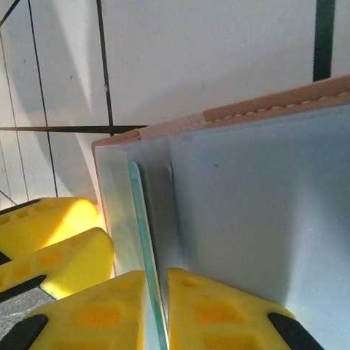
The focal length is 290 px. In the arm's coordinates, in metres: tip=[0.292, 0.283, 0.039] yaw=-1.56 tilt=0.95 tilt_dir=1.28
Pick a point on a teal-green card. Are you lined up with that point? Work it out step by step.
Teal-green card: at (143, 219)
Spot straight below the gripper: (196, 265)
Gap right in the picture ≈ -0.028 m
Gap up in the picture ≈ 0.011 m
Picture right, in the arm's axes = (cos(yaw), sin(yaw)) = (cos(-1.56), sin(-1.56)) = (0.011, -1.000)
Picture up, in the arm's axes = (-sin(yaw), cos(yaw)) = (1.000, 0.011)
Move = gap right × picture right + gap up × picture up = -0.028 × (0.011, -1.000) + 0.011 × (1.000, 0.011) = (0.011, 0.028) m
Target = tip + move = (0.292, 0.283) + (0.011, 0.028) = (0.303, 0.311) m
Distance to move = √(0.011² + 0.028²) = 0.030 m
Lined up (within 0.02 m)? 0.030 ≥ 0.02, so no
